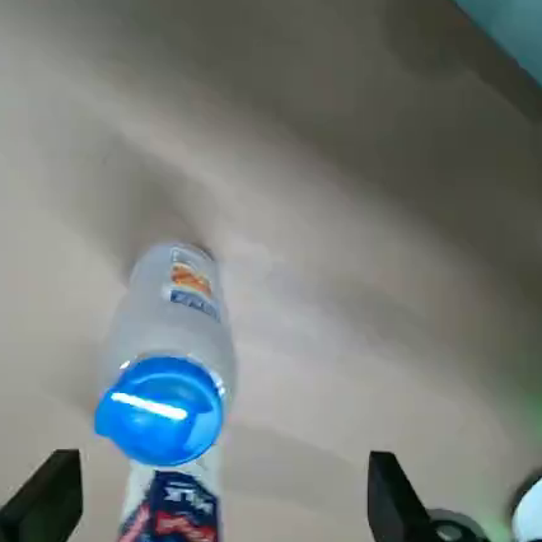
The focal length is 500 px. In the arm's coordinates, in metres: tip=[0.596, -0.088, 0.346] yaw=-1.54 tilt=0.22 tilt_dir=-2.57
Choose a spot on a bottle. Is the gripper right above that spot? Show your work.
Bottle: pixel (166, 402)
Where the gripper would land: (210, 240)
Error right in the picture ≈ -0.028 m
Error up in the picture ≈ -0.037 m
Picture right, in the arm's axes = (cos(yaw), sin(yaw)) = (cos(-1.54), sin(-1.54)) = (0.031, -1.000)
Picture up, in the arm's axes = (-sin(yaw), cos(yaw)) = (1.000, 0.031)
Move = error right × picture right + error up × picture up = -0.028 × (0.031, -1.000) + (-0.037) × (1.000, 0.031) = (-0.038, 0.027) m
New position = tip + move = (0.596, -0.088) + (-0.038, 0.027) = (0.558, -0.061) m
Length of the move = √((-0.038)² + 0.027²) = 0.047 m
Lined up (within 0.02 m)? 0.047 ≥ 0.02, so no
